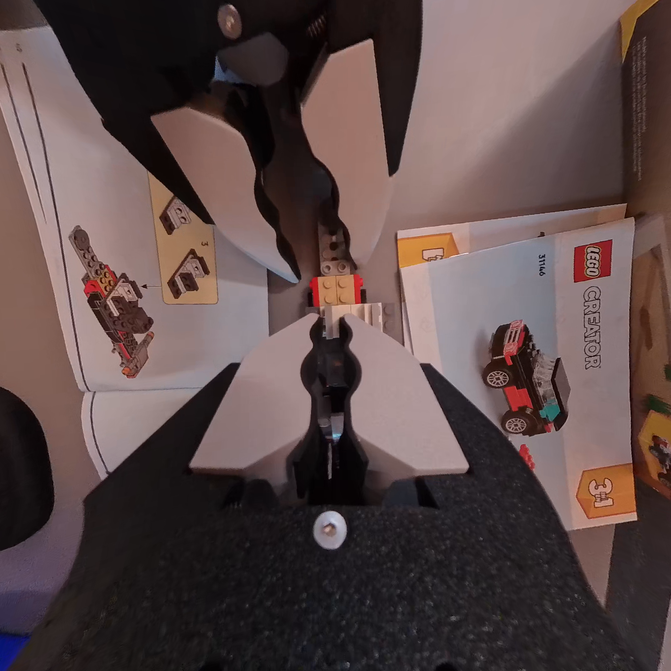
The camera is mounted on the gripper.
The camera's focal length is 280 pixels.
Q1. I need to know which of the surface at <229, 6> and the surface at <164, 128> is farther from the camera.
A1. surface at <164, 128>

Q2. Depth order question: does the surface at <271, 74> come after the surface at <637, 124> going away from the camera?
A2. No.

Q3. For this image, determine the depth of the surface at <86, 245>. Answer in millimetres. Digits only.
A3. 166

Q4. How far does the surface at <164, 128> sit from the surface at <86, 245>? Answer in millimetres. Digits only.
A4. 119

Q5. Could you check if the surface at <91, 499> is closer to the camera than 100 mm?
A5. No.

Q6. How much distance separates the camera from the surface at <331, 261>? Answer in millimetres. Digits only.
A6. 156

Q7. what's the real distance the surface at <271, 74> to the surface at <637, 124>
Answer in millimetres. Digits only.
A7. 178

